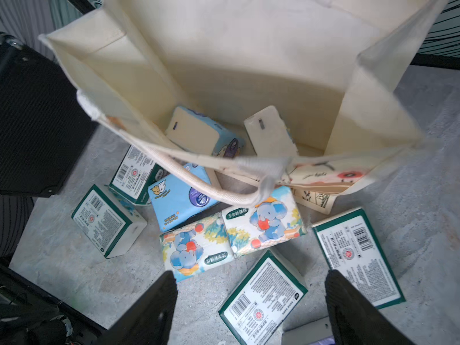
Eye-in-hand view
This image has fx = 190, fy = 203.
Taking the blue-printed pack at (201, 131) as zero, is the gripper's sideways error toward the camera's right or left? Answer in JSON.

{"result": "right"}

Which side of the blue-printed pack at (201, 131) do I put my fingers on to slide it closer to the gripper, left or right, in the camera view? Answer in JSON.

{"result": "left"}

